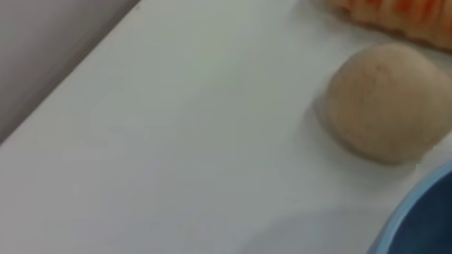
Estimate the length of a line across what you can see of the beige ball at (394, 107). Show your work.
True span ~ 5.8 cm
Endpoints: (343, 63), (436, 143)
Apparent span = sqrt((436 - 343)**2 + (143 - 63)**2) = 123 px
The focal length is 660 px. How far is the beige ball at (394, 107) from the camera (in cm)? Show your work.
Distance from the camera = focal length * true span / apparent span = 660 * 5.8 / 123 = 31.1 cm
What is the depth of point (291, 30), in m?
0.40
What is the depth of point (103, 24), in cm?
44.9
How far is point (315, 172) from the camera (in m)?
0.34
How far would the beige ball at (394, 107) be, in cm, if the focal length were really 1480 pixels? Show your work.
Distance from the camera = focal length * true span / apparent span = 1480 * 5.8 / 123 = 69.8 cm
